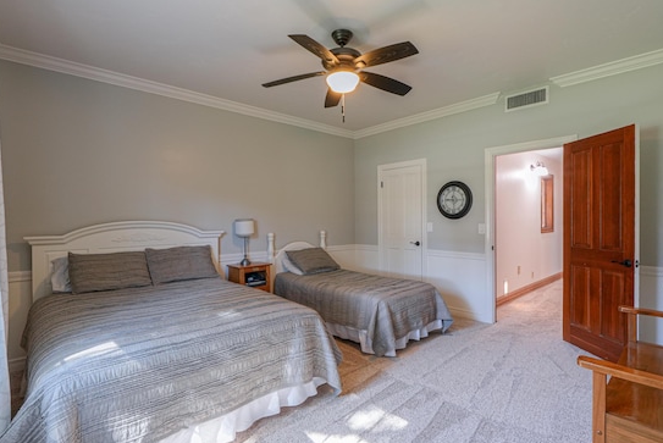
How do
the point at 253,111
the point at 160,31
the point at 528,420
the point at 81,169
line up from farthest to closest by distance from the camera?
the point at 253,111 > the point at 81,169 > the point at 160,31 > the point at 528,420

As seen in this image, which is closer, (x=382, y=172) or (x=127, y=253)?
(x=127, y=253)

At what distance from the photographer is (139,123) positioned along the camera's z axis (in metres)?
3.58

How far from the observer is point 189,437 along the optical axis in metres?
1.87

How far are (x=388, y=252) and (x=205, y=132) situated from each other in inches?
119

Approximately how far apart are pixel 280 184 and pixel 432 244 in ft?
7.43

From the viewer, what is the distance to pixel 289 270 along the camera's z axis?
14.6 feet

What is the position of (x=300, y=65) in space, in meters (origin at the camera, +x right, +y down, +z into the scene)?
(-0.27, -1.44, 3.08)

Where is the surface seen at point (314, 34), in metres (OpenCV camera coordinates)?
(-0.13, -1.44, 2.57)

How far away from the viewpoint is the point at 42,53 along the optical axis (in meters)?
2.98

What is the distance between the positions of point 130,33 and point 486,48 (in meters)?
2.84

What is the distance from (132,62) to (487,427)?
4.04 meters

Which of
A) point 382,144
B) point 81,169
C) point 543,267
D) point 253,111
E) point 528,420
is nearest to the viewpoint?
point 528,420

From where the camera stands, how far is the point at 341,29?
2.47 metres

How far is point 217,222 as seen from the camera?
4.08 meters

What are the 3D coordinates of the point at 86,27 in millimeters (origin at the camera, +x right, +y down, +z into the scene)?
(-1814, -1443, 2553)

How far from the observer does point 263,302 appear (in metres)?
2.59

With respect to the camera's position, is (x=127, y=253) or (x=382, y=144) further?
(x=382, y=144)

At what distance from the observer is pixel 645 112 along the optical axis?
2.86 m

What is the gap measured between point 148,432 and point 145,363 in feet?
1.11

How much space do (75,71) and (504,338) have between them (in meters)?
4.99

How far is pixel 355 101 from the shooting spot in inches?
159
